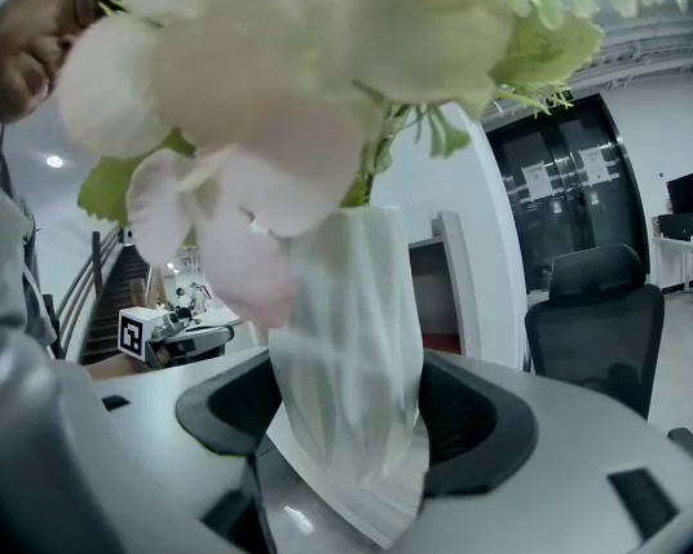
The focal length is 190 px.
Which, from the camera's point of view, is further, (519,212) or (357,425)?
(519,212)

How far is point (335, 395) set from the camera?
8.3 centimetres

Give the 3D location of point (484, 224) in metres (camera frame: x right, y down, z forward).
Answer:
(0.324, -0.120, 0.390)

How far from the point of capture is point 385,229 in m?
0.081

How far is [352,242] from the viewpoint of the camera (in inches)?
3.07

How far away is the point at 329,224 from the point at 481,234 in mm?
467

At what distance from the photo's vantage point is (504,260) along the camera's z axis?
14.71 inches

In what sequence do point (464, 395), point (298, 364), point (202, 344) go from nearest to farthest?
point (464, 395), point (298, 364), point (202, 344)

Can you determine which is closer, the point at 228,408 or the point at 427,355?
the point at 228,408

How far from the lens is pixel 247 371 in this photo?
0.079 m

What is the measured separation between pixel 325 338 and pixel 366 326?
18 millimetres

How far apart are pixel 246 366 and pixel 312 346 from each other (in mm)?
34

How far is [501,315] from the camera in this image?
40.4 centimetres

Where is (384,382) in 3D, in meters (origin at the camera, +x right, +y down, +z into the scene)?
(0.017, 0.048, 0.083)

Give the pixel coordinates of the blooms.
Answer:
(299, 49)

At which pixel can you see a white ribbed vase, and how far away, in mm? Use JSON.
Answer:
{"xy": [351, 359], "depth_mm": 82}

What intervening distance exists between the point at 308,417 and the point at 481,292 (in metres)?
0.494

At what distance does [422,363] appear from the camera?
0.294 ft

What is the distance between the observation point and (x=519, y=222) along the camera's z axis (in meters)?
2.095
